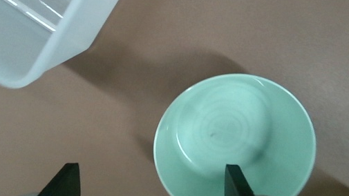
**Question:** what correction lines the end effector up with the bowl at pixel (x=235, y=133)? horizontal and vertical
A) left 7.1 cm / up 0.7 cm B) right 7.1 cm / up 0.7 cm
**Answer:** B) right 7.1 cm / up 0.7 cm

**Question:** What forward advance puts the fingertips level with the bowl at pixel (x=235, y=133)?
A) 2.5 cm B) 8.1 cm C) 4.5 cm D) 1.4 cm
**Answer:** B) 8.1 cm

